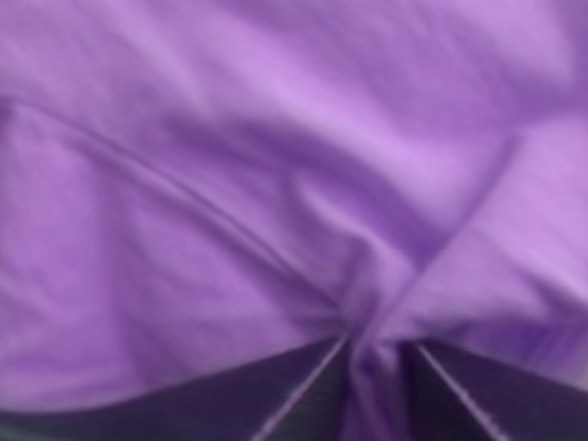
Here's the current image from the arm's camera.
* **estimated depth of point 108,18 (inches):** 5
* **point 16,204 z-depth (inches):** 5
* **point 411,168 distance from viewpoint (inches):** 5
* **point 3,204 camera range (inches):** 5
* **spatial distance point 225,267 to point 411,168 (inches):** 2
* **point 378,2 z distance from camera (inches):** 5
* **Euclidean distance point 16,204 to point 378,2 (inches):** 4
